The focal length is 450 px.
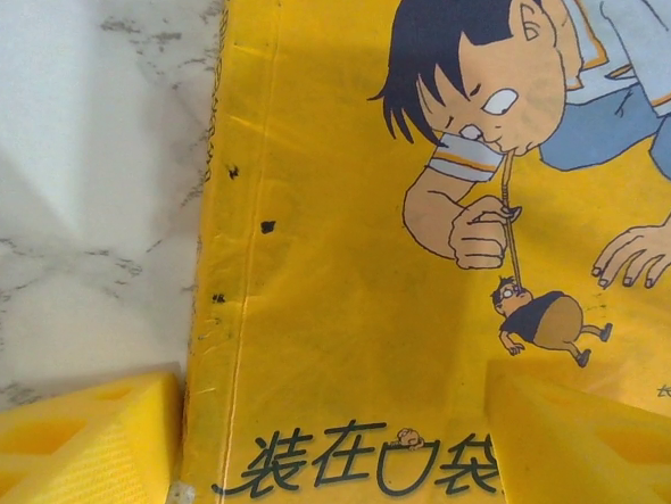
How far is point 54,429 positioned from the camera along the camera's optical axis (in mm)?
71

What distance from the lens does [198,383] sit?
0.271 feet

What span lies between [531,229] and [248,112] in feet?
0.197

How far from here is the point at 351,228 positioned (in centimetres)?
8.4

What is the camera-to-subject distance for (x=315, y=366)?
0.285ft

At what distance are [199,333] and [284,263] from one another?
2.0cm

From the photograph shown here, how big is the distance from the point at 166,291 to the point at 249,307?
17mm

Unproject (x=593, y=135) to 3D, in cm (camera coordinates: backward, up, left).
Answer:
(-9.1, 2.4, -5.2)

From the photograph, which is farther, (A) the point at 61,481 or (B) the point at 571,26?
(B) the point at 571,26

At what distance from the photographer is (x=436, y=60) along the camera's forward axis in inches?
3.21

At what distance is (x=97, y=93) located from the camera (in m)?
0.073

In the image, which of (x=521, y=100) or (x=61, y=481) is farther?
(x=521, y=100)

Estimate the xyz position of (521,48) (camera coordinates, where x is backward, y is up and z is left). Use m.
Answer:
(-0.085, 0.039, -0.035)

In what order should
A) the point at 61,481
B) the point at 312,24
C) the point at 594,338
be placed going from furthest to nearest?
the point at 594,338
the point at 312,24
the point at 61,481

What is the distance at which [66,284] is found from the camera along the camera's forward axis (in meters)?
0.077

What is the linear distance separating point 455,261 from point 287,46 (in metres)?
0.051

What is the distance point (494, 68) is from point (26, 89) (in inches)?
3.15

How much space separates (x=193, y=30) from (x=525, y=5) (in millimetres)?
62

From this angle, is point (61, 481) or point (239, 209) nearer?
point (61, 481)

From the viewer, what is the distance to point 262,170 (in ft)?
0.260

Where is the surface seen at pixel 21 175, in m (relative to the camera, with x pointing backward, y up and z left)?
(-0.070, 0.012, 0.050)

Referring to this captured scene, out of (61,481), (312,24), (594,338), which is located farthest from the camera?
(594,338)

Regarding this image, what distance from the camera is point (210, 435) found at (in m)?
0.084
